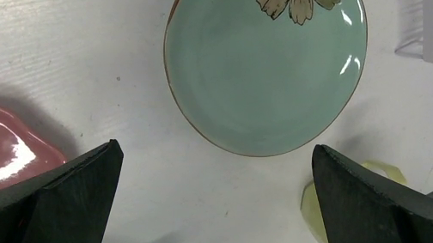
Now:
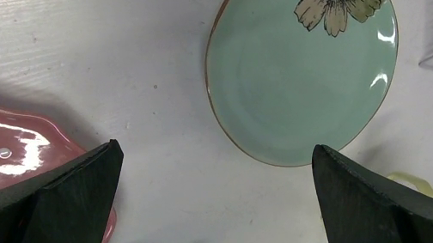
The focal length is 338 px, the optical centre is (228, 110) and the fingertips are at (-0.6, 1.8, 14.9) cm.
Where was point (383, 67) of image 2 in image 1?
[353, 53]
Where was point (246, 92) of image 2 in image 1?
[210, 82]
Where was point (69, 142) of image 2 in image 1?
[32, 135]
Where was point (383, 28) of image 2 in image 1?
[351, 15]
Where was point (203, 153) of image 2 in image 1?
[170, 144]
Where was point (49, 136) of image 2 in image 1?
[12, 129]
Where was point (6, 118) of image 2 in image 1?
out of view
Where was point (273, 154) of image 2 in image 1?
[243, 145]
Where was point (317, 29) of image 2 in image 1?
[282, 18]
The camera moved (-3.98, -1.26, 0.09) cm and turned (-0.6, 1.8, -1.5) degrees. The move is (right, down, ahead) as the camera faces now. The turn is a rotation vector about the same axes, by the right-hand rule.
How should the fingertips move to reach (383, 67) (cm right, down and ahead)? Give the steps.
In image 1: (353, 53)
Lens distortion: small
Corrected for the turn = (353, 53) rotated by (0.6, -1.8, 1.5) degrees = (343, 53)
Parallax in x = 343 − 383 = -40 px
Pixels from centre = 343 − 228 = 115 px
Depth = (focal length × move right − pixels from centre × move ahead) ÷ parallax = (338 × (-3.98) − 115 × 0.09) ÷ (-40) = (-1345.24 − 10.35) ÷ (-40) = -1355.59 ÷ (-40) = 33.9 cm
Right of the camera = (x − centre x) × depth ÷ focal length = (383 − 228) × 33.9 ÷ 338 = 15.5 cm
Down from the camera = (y − centre y) × depth ÷ focal length = (67 − 110) × 33.9 ÷ 338 = -4.3 cm
Offset = (right, down, depth) − fingertips = (15.5, -4.3, 33.9) − (-0.6, 1.8, 14.9) = (16.1, -6.1, 19.0) cm
Between the fingers? no
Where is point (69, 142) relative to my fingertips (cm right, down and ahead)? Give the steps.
In image 1: (32, 135)
Lens distortion: small
Corrected for the turn = (32, 135) rotated by (0.6, -1.8, 1.5) degrees = (17, 127)
Parallax in x = 17 − 69 = -52 px
Pixels from centre = 17 − 228 = -211 px
Depth = (focal length × move right − pixels from centre × move ahead) ÷ parallax = (338 × (-3.98) − (-211) × 0.09) ÷ (-52) = (-1345.24 − (-18.99)) ÷ (-52) = -1326.25 ÷ (-52) = 25.5 cm
Right of the camera ≈ -12.2 cm
Down from the camera ≈ 2.5 cm
Offset = (right, down, depth) − fingertips = (-12.2, 2.5, 25.5) − (-0.6, 1.8, 14.9) = (-11.6, 0.7, 10.6) cm
Between the fingers? no
